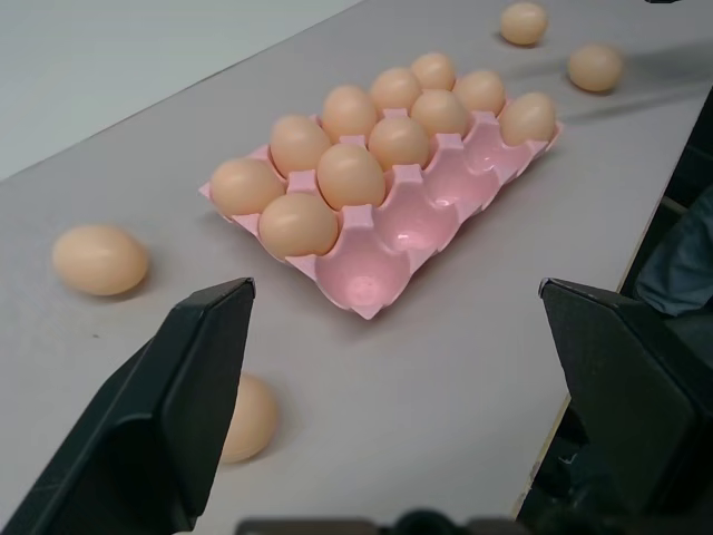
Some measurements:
**Question:** Straight-line distance, the egg at 251,418 to the surface at 422,59 in inches? Just the number.
**Answer:** 11.6

**Question:** Tell me how far into the scene the surface at 422,59 sits, measured from the camera. Give it in inches. Just the number.
**Answer:** 13.4

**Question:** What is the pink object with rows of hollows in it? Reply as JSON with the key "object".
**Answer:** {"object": "egg tray"}

**Question:** What's the camera's distance to the egg at 251,418 in inches? Just the number.
**Answer:** 6.9

**Question:** Report the depth value at the surface at 406,385. Give it in inches. Just the number.
**Answer:** 8.3

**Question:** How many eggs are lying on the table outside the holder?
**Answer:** There are four eggs lying outside the holder.

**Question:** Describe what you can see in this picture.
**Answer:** Your two dark gripper fingers are open above a pale grey table, where a pink egg tray is partly filled with light brown eggs and a few more eggs lie around it.

